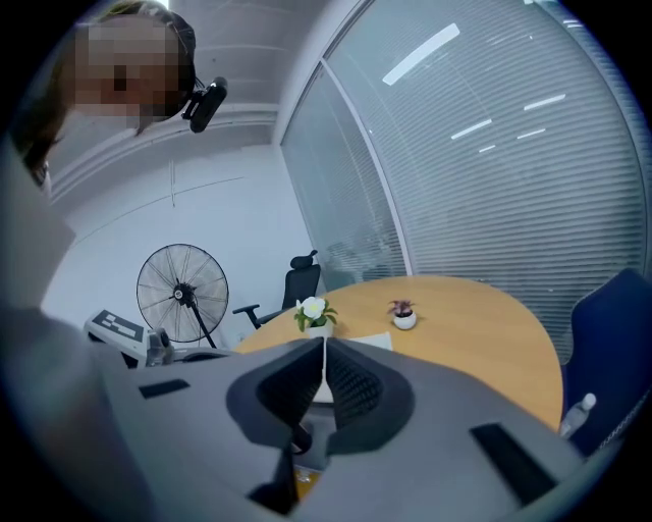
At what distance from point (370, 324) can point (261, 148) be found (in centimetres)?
234.9

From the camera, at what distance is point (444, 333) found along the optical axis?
1.011ft

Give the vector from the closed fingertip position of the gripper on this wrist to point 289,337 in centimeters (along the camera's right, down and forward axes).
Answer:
(-14.3, 23.7, 43.7)

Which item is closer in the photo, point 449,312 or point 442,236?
point 449,312

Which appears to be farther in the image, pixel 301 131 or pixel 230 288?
pixel 230 288

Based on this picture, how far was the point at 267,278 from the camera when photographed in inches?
63.15

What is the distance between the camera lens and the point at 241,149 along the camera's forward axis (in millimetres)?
1574

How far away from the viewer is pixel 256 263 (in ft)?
5.138

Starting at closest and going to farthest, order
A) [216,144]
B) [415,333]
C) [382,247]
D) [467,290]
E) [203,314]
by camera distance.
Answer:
[415,333], [467,290], [382,247], [203,314], [216,144]

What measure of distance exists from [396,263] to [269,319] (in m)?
0.818

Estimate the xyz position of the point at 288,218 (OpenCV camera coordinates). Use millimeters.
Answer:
(-471, -509, 1727)

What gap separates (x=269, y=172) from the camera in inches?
66.45

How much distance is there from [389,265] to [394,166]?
566 mm

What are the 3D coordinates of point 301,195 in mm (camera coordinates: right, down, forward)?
(-301, -720, 1557)

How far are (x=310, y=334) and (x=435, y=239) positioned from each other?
0.674 m

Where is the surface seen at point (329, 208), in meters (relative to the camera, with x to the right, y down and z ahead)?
(0.004, -0.448, 1.237)

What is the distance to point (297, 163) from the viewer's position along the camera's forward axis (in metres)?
1.398

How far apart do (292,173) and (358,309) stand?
62.99 inches

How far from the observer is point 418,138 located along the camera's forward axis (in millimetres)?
516

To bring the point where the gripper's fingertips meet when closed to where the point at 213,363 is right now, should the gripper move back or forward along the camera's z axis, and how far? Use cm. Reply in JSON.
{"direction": "back", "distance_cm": 4.5}

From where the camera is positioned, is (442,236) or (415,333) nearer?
(415,333)

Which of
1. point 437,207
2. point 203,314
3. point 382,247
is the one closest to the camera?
point 437,207

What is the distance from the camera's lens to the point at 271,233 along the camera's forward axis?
1.647 m

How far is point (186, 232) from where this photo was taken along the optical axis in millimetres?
1279

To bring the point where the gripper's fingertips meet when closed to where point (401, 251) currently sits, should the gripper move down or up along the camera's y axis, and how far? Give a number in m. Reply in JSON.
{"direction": "up", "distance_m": 0.111}

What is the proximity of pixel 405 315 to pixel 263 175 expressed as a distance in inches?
79.91

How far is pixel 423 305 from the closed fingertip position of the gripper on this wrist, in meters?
0.499
